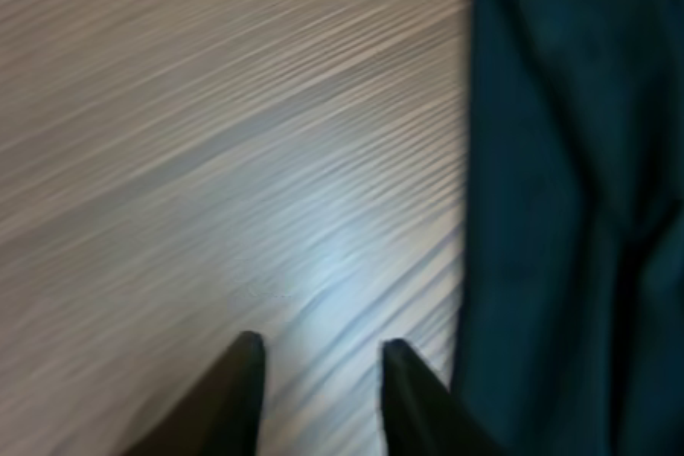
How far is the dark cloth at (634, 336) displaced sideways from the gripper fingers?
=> 0.15 m to the right
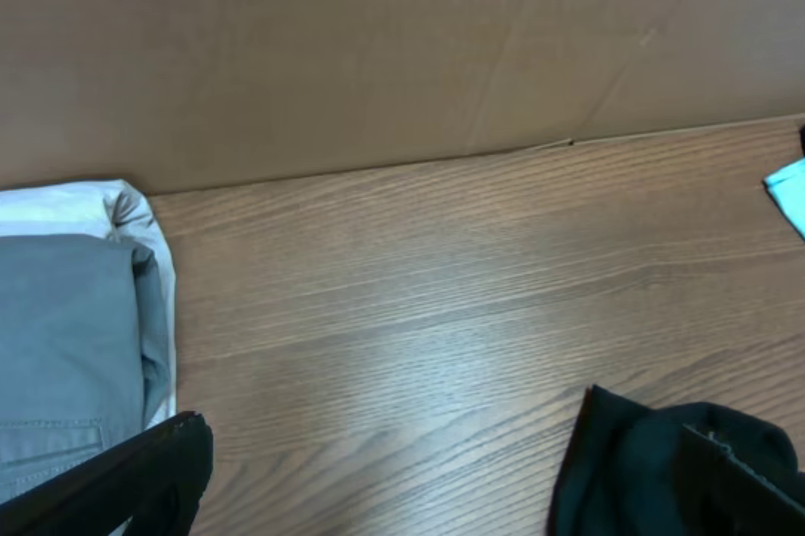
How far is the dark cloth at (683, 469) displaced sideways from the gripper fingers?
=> 0.05 m to the right
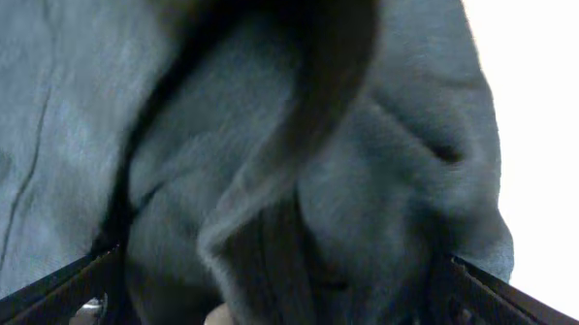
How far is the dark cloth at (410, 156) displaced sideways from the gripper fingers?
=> 0.04 m to the right
